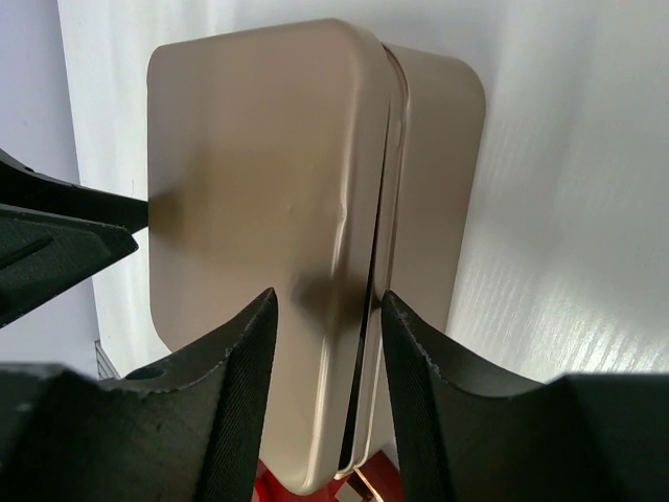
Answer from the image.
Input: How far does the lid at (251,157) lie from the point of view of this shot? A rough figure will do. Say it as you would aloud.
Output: Sixteen centimetres
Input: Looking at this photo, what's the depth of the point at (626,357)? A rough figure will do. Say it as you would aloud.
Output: Fourteen centimetres
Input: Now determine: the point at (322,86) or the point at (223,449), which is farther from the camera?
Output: The point at (322,86)
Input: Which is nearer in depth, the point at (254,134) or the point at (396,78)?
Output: The point at (396,78)
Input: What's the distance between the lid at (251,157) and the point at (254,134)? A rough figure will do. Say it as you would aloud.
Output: One centimetre
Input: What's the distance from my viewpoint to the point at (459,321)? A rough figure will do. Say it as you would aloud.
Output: Nineteen centimetres
